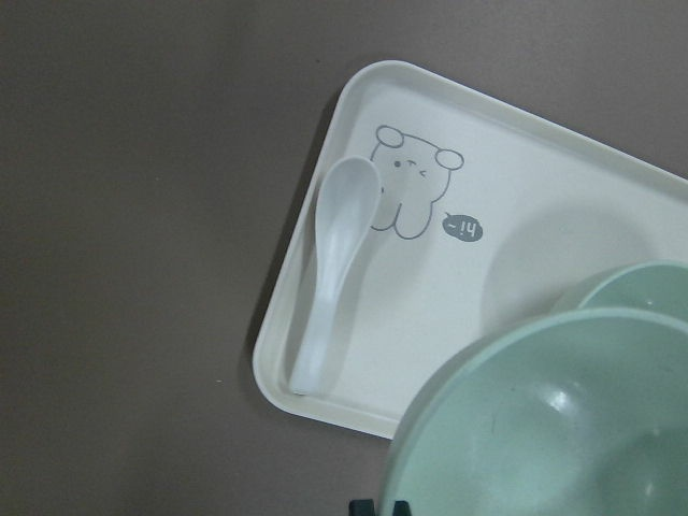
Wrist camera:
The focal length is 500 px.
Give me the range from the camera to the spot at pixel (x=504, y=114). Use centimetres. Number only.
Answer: 31.5
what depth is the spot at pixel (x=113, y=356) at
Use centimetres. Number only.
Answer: 29.0
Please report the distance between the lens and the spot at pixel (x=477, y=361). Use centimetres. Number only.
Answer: 17.3
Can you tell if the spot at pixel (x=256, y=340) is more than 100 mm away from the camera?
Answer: yes
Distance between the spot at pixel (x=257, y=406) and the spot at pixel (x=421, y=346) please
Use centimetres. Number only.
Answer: 11.0
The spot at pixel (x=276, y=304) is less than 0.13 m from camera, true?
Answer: no
